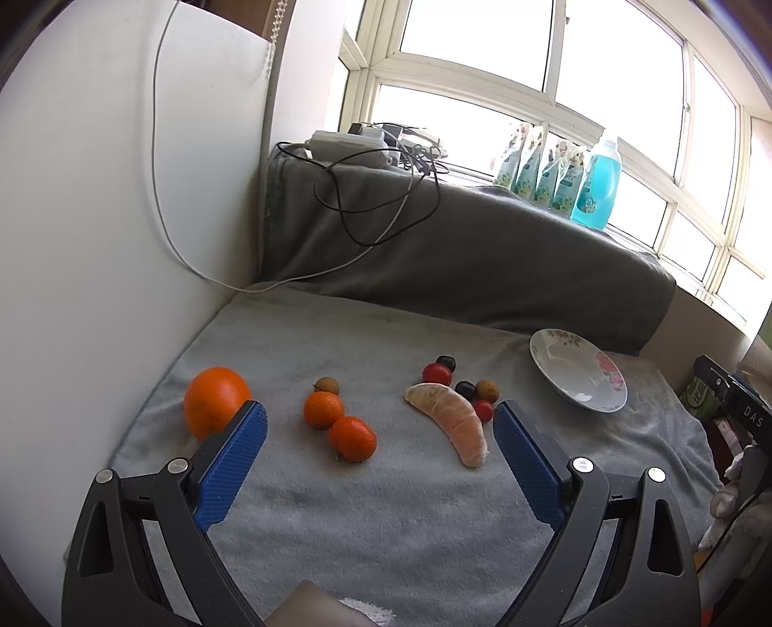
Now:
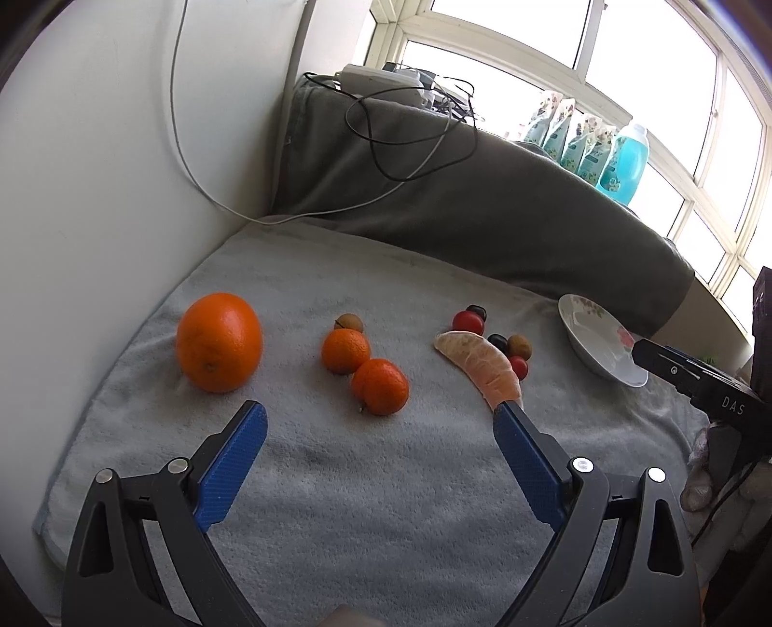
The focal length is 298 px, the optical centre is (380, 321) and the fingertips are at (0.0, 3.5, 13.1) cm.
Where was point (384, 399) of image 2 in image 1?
[354, 450]
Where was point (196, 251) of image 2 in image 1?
[193, 322]
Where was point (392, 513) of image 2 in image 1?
[363, 542]
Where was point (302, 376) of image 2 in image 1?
[289, 433]
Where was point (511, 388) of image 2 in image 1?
[473, 432]
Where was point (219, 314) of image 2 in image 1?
[216, 386]
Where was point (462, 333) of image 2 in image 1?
[429, 385]
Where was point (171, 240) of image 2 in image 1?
[171, 317]
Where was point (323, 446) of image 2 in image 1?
[307, 489]
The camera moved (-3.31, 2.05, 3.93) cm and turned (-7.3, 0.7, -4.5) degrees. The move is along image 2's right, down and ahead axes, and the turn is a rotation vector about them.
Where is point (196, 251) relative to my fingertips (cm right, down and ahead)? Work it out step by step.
Match in image 1: (193, 322)
Lens distortion: too large to triangulate
Depth by eye ≈ 27.0 cm
Right of the camera ≈ -19.9 cm
Down from the camera ≈ -7.6 cm
From the fingertips = (right, down, depth) - fingertips = (-19.9, -7.6, 27.0) - (0.0, 3.5, 13.1) = (-19.9, -11.1, 13.9) cm
Would closing now pinch that exact spot? no
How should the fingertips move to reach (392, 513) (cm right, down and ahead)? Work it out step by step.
Match in image 1: (363, 542)
Lens distortion: too large to triangulate
Depth by eye ≈ 15.2 cm
Right of the camera ≈ 0.7 cm
Down from the camera ≈ 11.6 cm
From the fingertips = (right, down, depth) - fingertips = (0.7, 11.6, 15.2) - (0.0, 3.5, 13.1) = (0.7, 8.1, 2.1) cm
Would closing now pinch that exact spot? no
